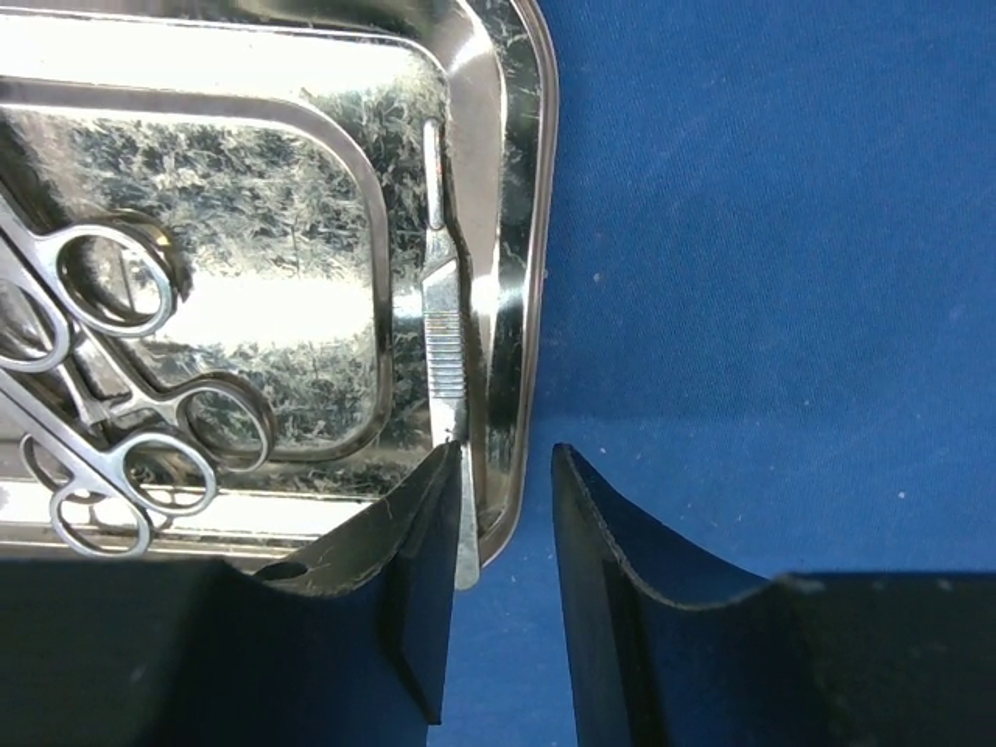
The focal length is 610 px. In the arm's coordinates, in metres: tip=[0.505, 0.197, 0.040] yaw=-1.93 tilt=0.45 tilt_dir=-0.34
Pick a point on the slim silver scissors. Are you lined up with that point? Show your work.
Slim silver scissors: at (33, 257)
Where the gripper would land: (505, 425)
Error right in the picture ~ -0.108 m
Error up in the picture ~ 0.047 m
Picture right, in the arm's axes = (cos(yaw), sin(yaw)) = (cos(-1.93), sin(-1.93)) = (-0.352, -0.936)
Picture up, in the arm's axes = (-sin(yaw), cos(yaw)) = (0.936, -0.352)
Move = error right * picture right + error up * picture up = -0.108 * (-0.352, -0.936) + 0.047 * (0.936, -0.352) = (0.082, 0.085) m
New position = tip + move = (0.505, 0.197) + (0.082, 0.085) = (0.587, 0.282) m
Distance to move = sqrt(0.082**2 + 0.085**2) = 0.118 m
Lined up (within 0.02 m)? 0.118 >= 0.02, so no
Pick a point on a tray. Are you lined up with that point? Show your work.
Tray: at (257, 125)
Where the gripper would land: (505, 425)
Error right in the picture ~ -0.054 m
Error up in the picture ~ 0.075 m
Picture right, in the arm's axes = (cos(yaw), sin(yaw)) = (cos(-1.93), sin(-1.93)) = (-0.352, -0.936)
Picture up, in the arm's axes = (-sin(yaw), cos(yaw)) = (0.936, -0.352)
Move = error right * picture right + error up * picture up = -0.054 * (-0.352, -0.936) + 0.075 * (0.936, -0.352) = (0.089, 0.024) m
New position = tip + move = (0.505, 0.197) + (0.089, 0.024) = (0.594, 0.221) m
Distance to move = sqrt(0.089**2 + 0.024**2) = 0.092 m
Lined up (within 0.02 m)? 0.092 >= 0.02, so no
